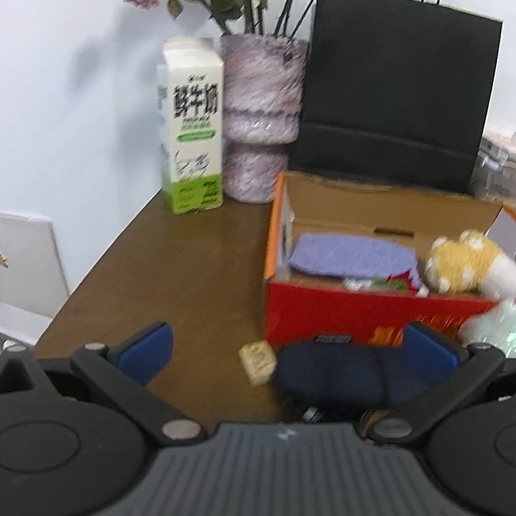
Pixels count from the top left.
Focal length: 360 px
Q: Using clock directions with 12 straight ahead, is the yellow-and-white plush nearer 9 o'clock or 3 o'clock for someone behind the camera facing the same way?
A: 3 o'clock
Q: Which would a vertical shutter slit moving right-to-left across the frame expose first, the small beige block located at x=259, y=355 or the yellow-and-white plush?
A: The yellow-and-white plush
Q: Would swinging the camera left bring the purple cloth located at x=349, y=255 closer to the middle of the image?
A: No
